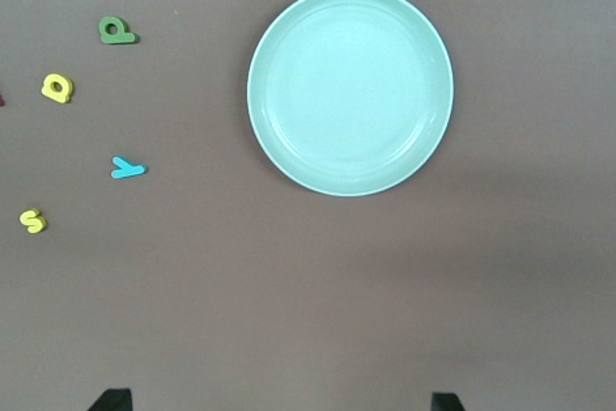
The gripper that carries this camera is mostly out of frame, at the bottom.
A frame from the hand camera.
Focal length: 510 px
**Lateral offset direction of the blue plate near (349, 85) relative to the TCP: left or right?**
The blue plate near (349, 85)? right.

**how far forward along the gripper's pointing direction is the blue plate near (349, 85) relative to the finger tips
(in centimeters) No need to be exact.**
Approximately 36 cm.

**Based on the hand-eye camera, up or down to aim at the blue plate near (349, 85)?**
Needs to go up.

